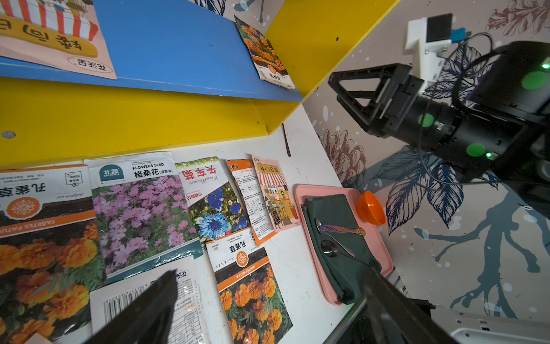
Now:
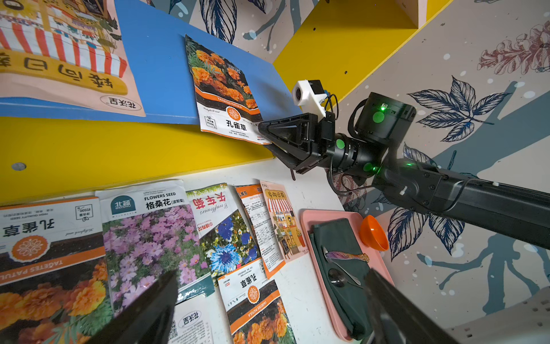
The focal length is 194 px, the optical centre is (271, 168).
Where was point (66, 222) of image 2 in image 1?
[56, 186]
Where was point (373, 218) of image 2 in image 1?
[371, 194]
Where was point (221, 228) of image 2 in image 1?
[211, 198]
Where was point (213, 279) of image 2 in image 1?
[202, 243]
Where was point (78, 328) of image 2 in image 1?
[72, 278]
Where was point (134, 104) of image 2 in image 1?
[105, 66]
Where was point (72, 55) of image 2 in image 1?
[38, 16]
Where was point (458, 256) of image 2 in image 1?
[456, 228]
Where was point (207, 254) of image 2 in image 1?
[196, 220]
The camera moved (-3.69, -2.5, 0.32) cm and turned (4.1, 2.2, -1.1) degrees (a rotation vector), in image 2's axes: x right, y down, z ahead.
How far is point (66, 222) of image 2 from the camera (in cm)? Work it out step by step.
In image 1: (56, 186)
Lens distortion: small
With the camera's turn undone = (56, 186) rotated by (-4.1, -2.2, 1.1) degrees = (36, 197)
Parallax in x = 36 - 66 = -30 px
Pixels from centre = 36 - 271 = -235 px
Depth = (focal length * move right - pixels from centre * move ahead) / parallax = (194 * (-3.69) - (-235) * 0.32) / (-30) = (-715.86 - (-75.2)) / (-30) = -640.66 / (-30) = 21.4 cm
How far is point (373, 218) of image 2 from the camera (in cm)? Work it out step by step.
In image 1: (371, 194)
Lens distortion: small
With the camera's turn undone = (371, 194) rotated by (-4.1, -2.2, 1.1) degrees = (362, 210)
Parallax in x = 362 - 373 = -11 px
Pixels from centre = 362 - 271 = 91 px
Depth = (focal length * move right - pixels from centre * move ahead) / parallax = (194 * (-3.69) - 91 * 0.32) / (-11) = (-715.86 - 29.12) / (-11) = -744.98 / (-11) = 67.7 cm
